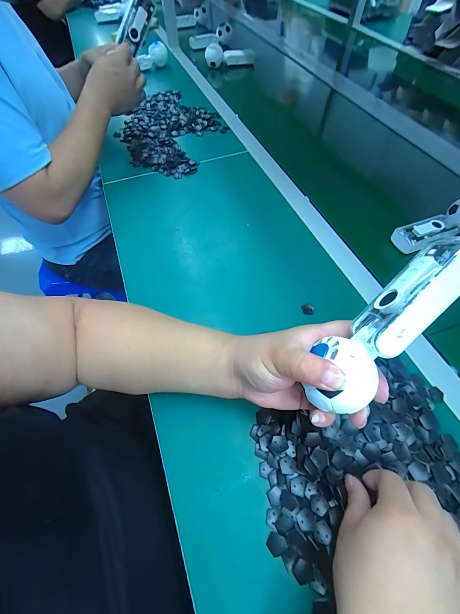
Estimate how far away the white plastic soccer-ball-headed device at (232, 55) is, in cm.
93.4
